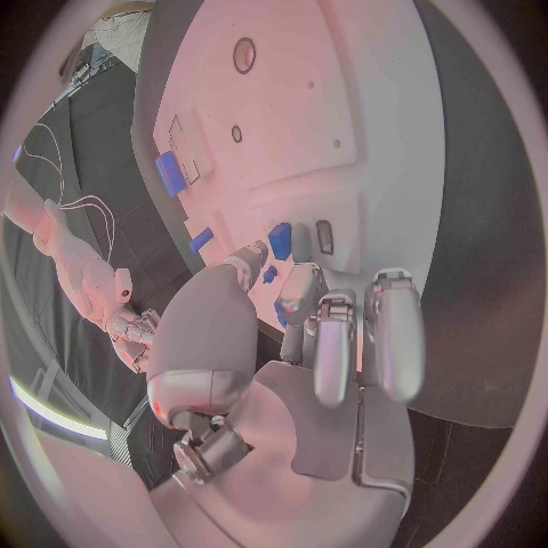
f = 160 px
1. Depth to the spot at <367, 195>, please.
roughly 80 millimeters
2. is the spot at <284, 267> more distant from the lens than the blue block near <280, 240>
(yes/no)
yes
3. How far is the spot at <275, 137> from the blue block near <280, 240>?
roughly 61 millimeters
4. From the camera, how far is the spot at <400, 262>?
roughly 85 millimeters
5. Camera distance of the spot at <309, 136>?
roughly 76 millimeters
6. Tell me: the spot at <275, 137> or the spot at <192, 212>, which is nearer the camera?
the spot at <275, 137>
